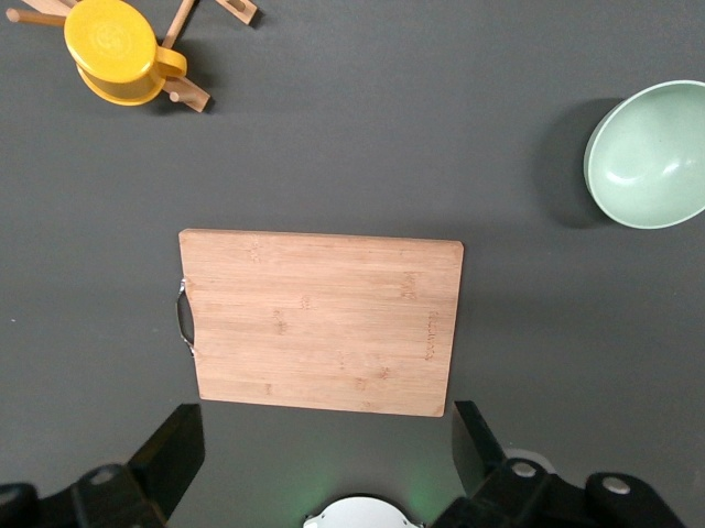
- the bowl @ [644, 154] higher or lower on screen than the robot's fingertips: higher
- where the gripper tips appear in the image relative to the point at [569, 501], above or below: above
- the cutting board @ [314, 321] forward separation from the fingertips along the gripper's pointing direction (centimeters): 36
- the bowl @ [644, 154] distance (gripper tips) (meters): 0.45
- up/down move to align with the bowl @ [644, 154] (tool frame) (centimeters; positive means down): -16
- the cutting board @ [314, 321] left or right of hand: left
